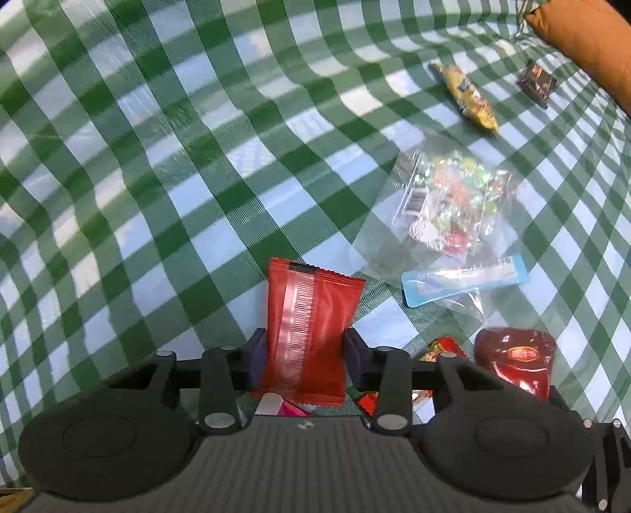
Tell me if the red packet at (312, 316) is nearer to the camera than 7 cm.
no
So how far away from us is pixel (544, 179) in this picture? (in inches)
It's 7.9 in away.
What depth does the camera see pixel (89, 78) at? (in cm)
That's 15.0 cm.
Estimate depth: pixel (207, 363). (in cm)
8.8 cm from the camera.
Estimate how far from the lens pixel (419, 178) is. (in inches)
That's 8.0 in.
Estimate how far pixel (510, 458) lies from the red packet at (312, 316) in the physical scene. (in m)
Best guess: 0.124 m.
